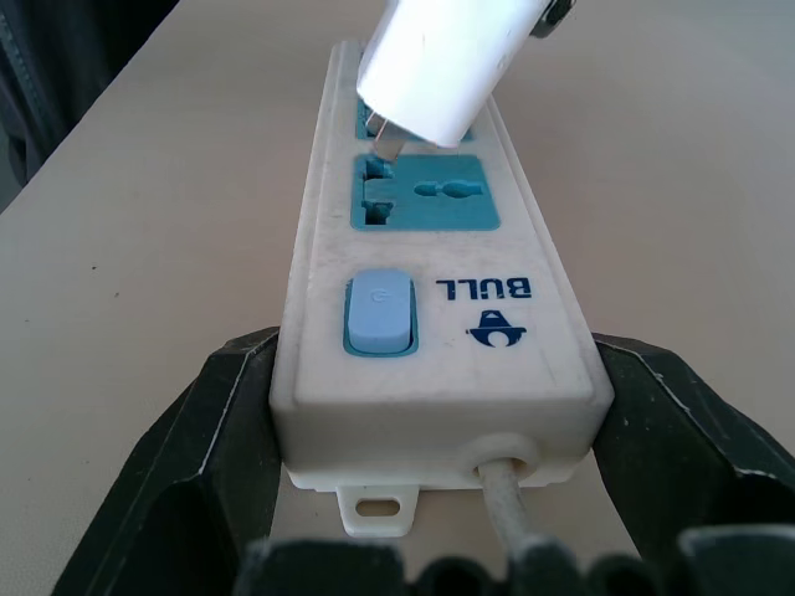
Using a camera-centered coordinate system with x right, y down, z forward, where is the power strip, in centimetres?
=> [0.8, 1.0, 8.0]
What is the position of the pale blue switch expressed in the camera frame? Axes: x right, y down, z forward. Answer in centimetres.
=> [-0.2, 0.2, 8.3]
